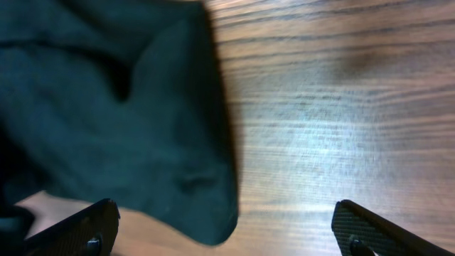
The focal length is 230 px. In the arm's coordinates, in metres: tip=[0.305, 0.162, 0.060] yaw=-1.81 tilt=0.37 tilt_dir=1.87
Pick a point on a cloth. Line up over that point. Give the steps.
Cloth: pixel (116, 134)
Spot straight below the gripper: (260, 121)
Error right in the picture ≈ -0.114 m
Error up in the picture ≈ -0.031 m
Picture right, in the arm's axes = (cos(yaw), sin(yaw)) = (cos(-1.81), sin(-1.81)) = (-0.237, -0.972)
Picture up, in the arm's axes = (-sin(yaw), cos(yaw)) = (0.972, -0.237)
Move = error right × picture right + error up × picture up = -0.114 × (-0.237, -0.972) + (-0.031) × (0.972, -0.237) = (-0.003, 0.118) m
Target = tip + move = (0.305, 0.162) + (-0.003, 0.118) = (0.302, 0.280) m
Length of the move = √((-0.003)² + 0.118²) = 0.118 m
Already lined up (within 0.02 m)? 0.118 ≥ 0.02, so no
